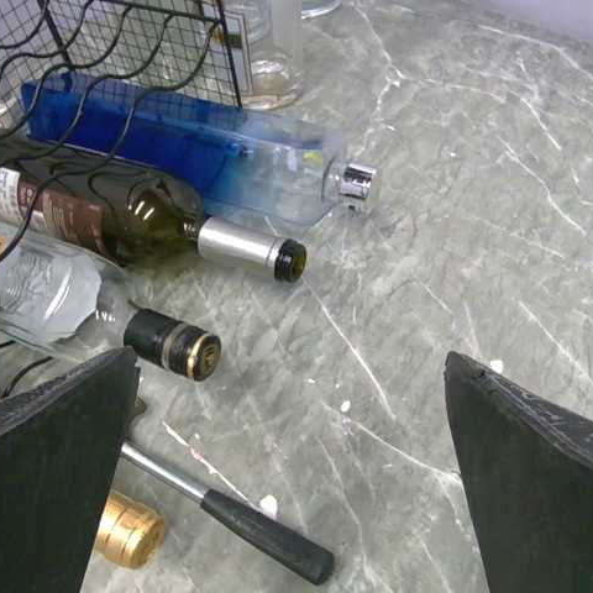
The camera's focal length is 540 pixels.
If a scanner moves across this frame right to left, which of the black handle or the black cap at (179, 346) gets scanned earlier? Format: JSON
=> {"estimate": "the black handle"}
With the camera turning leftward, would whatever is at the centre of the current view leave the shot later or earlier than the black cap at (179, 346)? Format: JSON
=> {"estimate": "earlier"}
